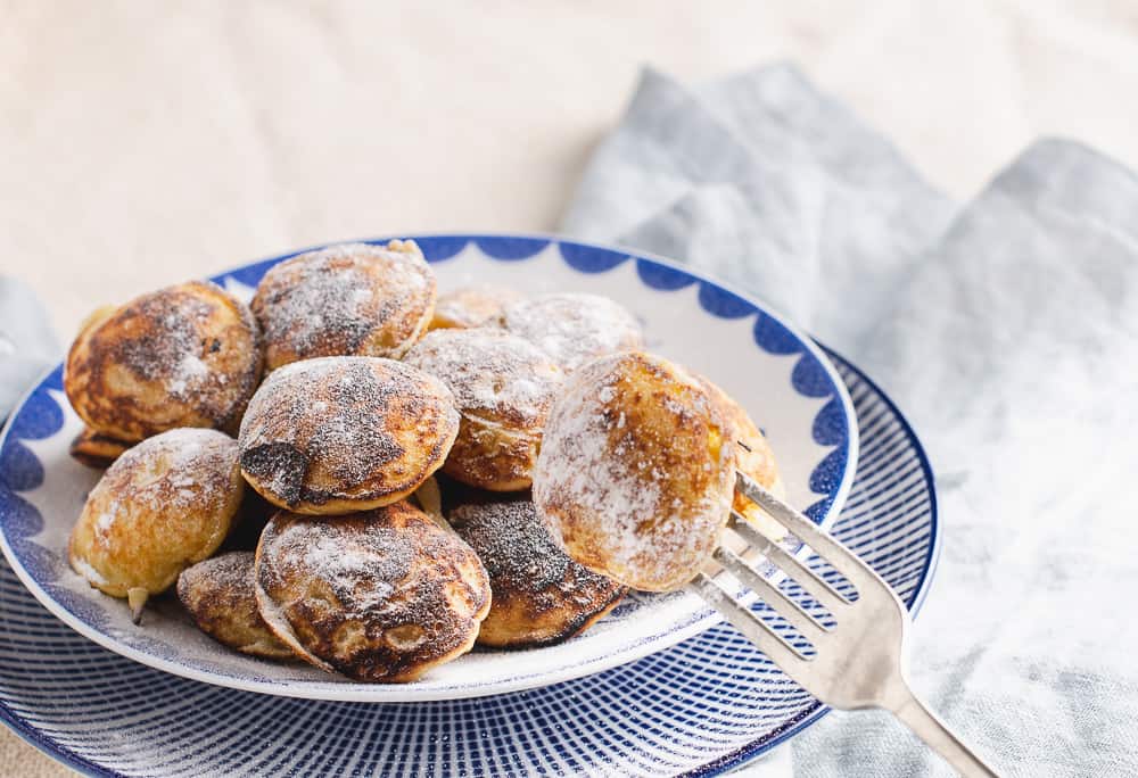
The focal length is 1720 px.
The estimate for the length of the stack of mini pancakes is 15.9 centimeters.
The mini pancake at [636, 470] has a depth from the camera of 34.9 centimeters.
In reality, the fork tine at [806, 531] is 0.4 centimeters wide.
